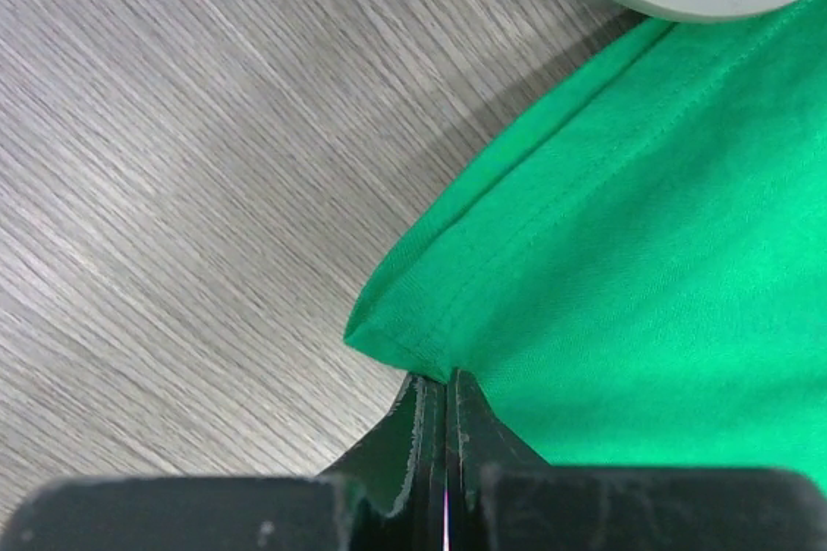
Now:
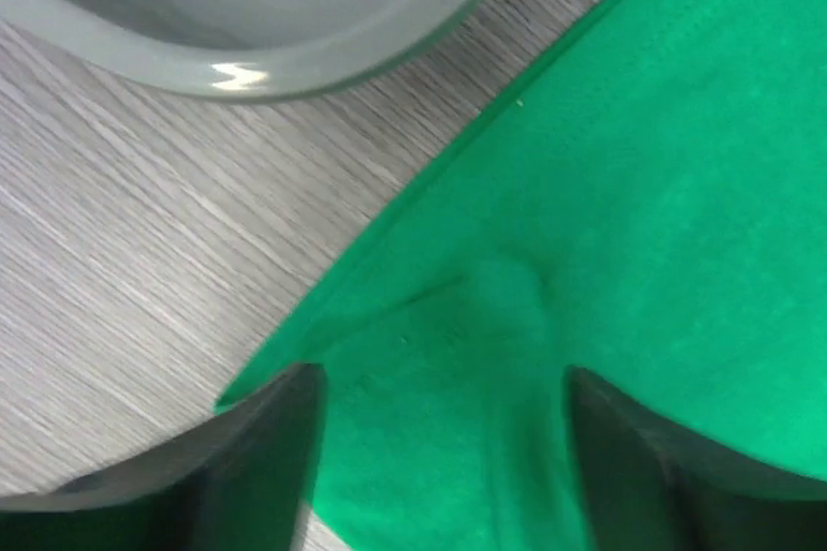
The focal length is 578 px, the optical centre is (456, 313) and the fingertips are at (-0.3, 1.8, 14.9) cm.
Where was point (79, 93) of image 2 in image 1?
out of view
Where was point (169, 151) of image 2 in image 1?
[432, 48]
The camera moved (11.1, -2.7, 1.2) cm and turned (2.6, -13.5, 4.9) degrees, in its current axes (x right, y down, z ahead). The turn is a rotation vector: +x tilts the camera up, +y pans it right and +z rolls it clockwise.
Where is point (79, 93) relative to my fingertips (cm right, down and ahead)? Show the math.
In image 1: out of view, so can't triangulate
Depth ≈ 16.3 cm
Right of the camera ≈ -10.8 cm
Down from the camera ≈ -6.3 cm
From the fingertips = (right, down, depth) - fingertips = (-10.8, -6.3, 16.3) - (-0.3, 1.8, 14.9) = (-10.5, -8.1, 1.4) cm
Between the fingers? no
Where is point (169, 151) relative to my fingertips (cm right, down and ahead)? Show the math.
In image 1: (432, 48)
Lens distortion: small
Corrected for the turn = (432, 48) rotated by (-2.6, 13.5, -4.9) degrees = (547, 73)
Parallax in x = 547 - 169 = 378 px
Pixels from centre = 547 - 456 = 91 px
Depth = (focal length * move right - pixels from centre * move ahead) / parallax = (578 * 11.1 - 91 * 1.2) / 378 = (6415.8 - 109.2) / 378 = 6306.6 / 378 = 16.7 cm
Right of the camera = (x - centre x) * depth / focal length = (169 - 456) * 16.7 / 578 = -8.3 cm
Down from the camera = (y - centre y) * depth / focal length = (151 - 313) * 16.7 / 578 = -4.7 cm
From the fingertips = (right, down, depth) - fingertips = (-8.3, -4.7, 16.7) - (-0.3, 1.8, 14.9) = (-8.0, -6.5, 1.8) cm
Between the fingers? no
